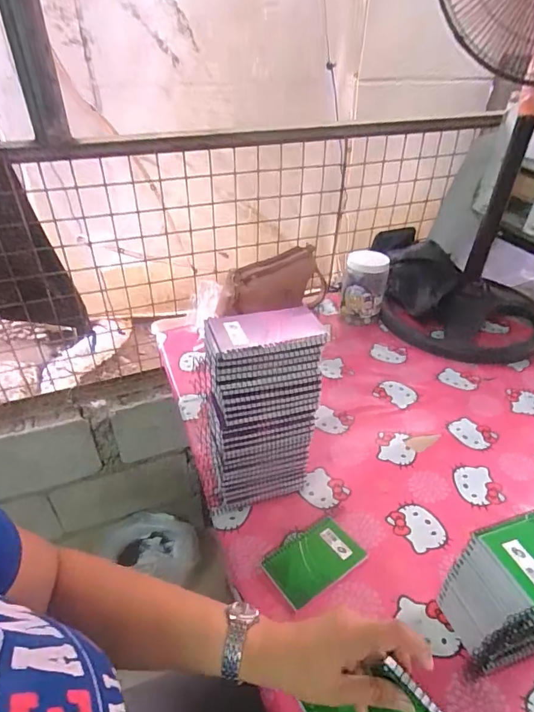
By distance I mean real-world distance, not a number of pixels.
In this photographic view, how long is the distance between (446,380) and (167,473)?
2.698ft

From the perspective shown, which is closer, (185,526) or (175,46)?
(185,526)

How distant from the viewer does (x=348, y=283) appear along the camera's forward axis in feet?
3.480

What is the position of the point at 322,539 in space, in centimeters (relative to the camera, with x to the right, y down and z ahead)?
(8.0, 26.6, 60.2)

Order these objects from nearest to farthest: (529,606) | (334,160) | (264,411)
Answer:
(529,606) < (264,411) < (334,160)

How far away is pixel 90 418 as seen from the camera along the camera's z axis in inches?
43.84

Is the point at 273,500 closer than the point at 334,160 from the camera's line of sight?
Yes

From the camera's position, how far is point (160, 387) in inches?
46.95

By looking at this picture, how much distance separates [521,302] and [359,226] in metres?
0.454

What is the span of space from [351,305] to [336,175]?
31.0 cm

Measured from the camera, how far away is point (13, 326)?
963 millimetres

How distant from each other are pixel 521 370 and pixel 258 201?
27.47 inches

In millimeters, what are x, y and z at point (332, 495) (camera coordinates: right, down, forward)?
(104, 225, 675)

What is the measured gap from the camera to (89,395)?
1.135m

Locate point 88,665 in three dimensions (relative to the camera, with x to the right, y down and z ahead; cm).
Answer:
(-11.3, 19.6, 25.4)

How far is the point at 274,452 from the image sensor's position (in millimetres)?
607

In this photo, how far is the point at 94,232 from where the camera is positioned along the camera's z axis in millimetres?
950

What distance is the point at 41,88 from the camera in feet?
2.530

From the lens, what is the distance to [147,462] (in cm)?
123.6

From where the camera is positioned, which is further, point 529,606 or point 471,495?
point 471,495

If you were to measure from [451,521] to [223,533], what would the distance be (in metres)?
0.344

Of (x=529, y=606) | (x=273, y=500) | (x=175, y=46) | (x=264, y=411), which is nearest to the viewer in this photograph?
(x=529, y=606)

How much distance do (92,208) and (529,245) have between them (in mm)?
1040
